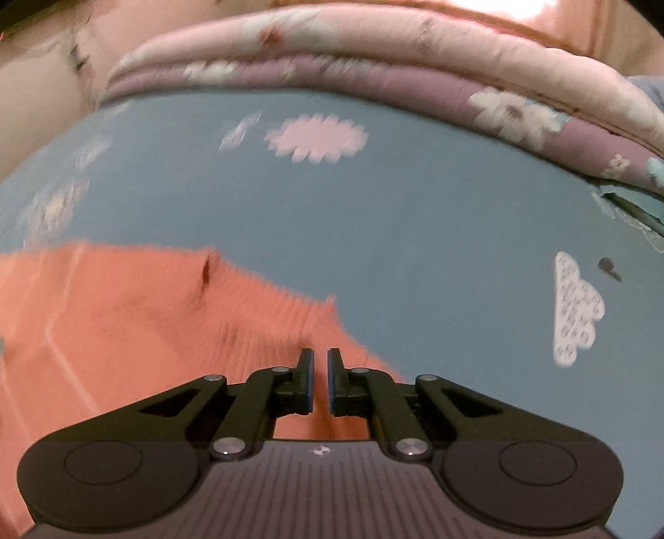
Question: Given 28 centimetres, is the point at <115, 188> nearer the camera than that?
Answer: no

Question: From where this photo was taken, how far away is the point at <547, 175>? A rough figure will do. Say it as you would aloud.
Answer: thirty-six centimetres

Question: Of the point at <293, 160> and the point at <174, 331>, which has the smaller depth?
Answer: the point at <174, 331>

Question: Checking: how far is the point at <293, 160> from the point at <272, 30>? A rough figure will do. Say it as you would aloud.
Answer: thirty-nine centimetres

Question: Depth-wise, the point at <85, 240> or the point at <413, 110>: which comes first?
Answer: the point at <85, 240>

